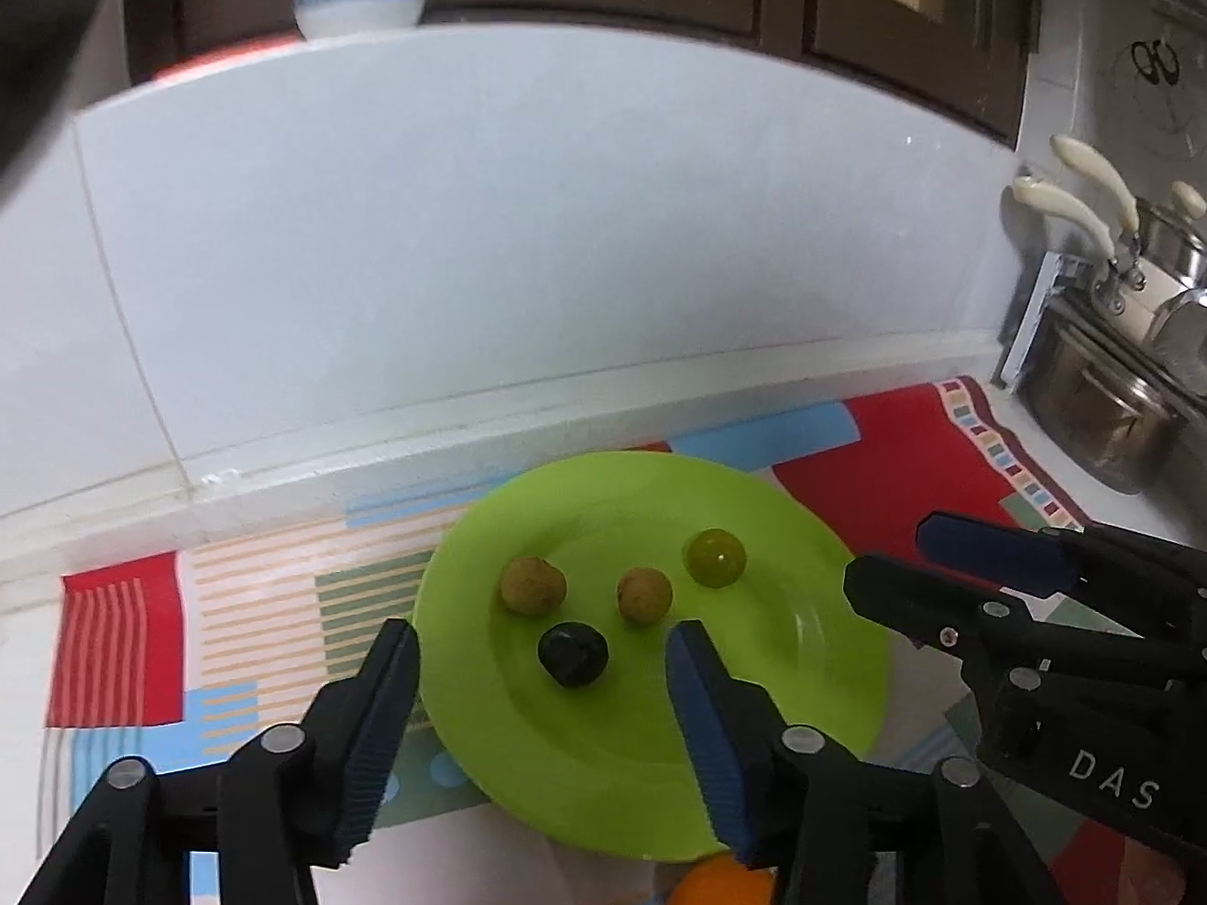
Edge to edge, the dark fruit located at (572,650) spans 2.9cm.
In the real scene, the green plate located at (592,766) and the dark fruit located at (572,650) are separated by 4.8cm, point to point.
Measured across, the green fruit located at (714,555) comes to 2.9cm.
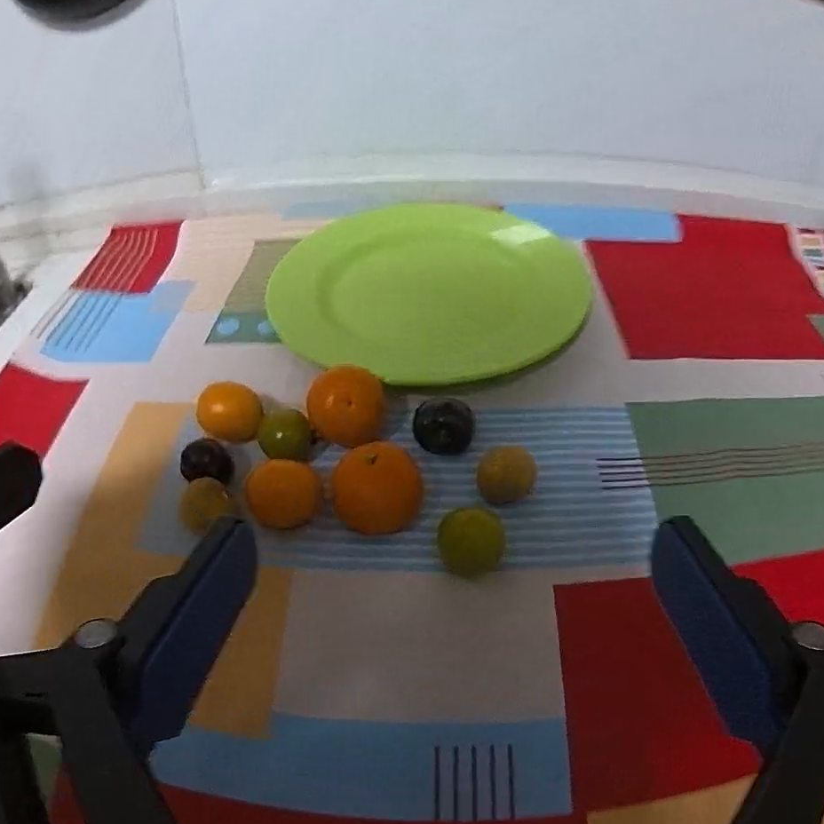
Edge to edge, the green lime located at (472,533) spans 2.8cm.
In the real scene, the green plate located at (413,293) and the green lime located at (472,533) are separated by 20.6cm, point to point.
